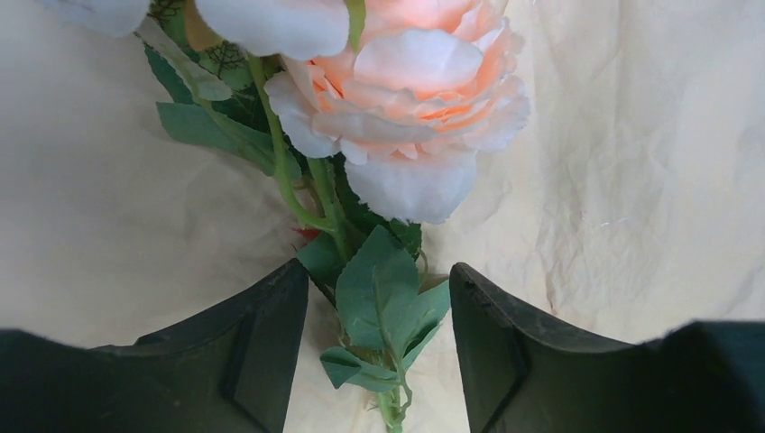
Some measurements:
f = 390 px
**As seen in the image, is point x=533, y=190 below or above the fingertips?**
above

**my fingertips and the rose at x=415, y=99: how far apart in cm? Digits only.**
8.2

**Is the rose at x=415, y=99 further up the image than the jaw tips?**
yes

